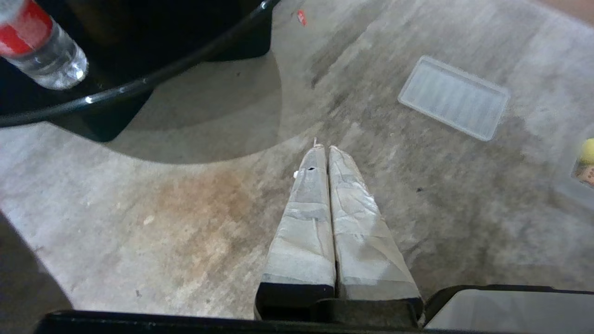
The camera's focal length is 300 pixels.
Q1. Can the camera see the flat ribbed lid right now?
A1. Yep

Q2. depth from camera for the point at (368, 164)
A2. Roughly 30.3 inches

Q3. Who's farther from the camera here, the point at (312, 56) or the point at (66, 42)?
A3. The point at (312, 56)

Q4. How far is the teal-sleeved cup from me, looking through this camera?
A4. This photo doesn't show any teal-sleeved cup.

